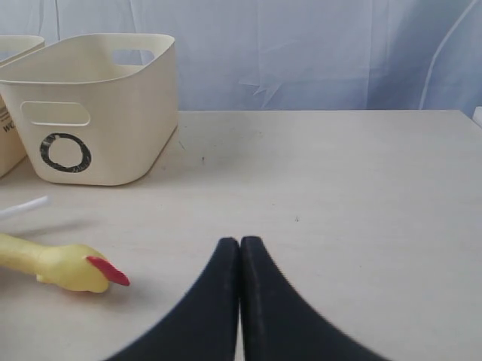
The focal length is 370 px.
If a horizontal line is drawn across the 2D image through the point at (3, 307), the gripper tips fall above it.
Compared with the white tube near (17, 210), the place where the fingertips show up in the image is lower.
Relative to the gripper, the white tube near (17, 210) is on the left.
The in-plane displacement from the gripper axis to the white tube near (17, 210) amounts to 238 millimeters left and 117 millimeters down.
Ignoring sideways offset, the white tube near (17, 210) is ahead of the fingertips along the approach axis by 266 millimeters.
